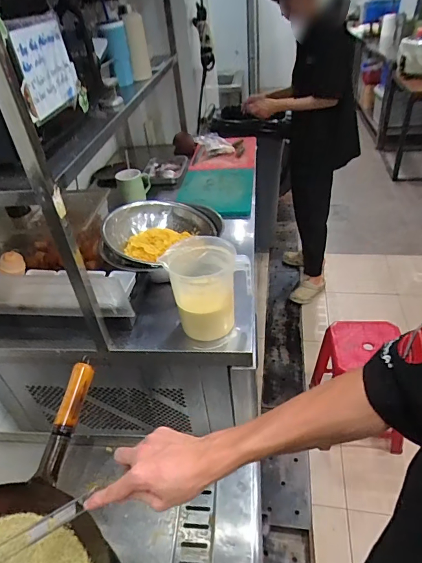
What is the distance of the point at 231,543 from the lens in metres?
0.63

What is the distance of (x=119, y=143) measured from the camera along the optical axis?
1.80 m

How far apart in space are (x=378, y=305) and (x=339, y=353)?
2.822 feet

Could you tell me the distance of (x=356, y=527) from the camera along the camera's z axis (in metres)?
1.30

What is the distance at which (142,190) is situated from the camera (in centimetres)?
151.6

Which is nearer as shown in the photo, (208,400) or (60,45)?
(60,45)

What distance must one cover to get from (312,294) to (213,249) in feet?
4.44

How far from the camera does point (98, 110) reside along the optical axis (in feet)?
3.54

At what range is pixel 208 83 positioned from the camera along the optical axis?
226.4 cm

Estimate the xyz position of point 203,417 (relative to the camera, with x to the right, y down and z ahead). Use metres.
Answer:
(-0.021, 0.385, 1.086)

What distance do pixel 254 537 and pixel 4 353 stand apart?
739 millimetres

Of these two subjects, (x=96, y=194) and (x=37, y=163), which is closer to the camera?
(x=37, y=163)

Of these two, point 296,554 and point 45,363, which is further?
point 296,554

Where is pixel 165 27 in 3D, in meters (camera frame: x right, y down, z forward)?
(-0.193, -1.073, 1.622)

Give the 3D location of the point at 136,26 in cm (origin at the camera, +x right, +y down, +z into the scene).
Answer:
(-23.5, -80.3, 120.8)

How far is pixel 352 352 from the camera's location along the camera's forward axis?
130.4 cm

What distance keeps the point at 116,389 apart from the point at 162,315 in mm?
239

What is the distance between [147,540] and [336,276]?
1849 millimetres

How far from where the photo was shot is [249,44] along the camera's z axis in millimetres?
2125

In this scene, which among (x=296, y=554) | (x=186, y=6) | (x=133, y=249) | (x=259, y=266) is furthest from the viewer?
(x=259, y=266)

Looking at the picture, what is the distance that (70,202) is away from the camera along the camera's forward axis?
1.15 m

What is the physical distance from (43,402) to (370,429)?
96.6 cm

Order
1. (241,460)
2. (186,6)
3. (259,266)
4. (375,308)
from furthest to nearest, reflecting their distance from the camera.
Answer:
(259,266) > (375,308) > (186,6) > (241,460)
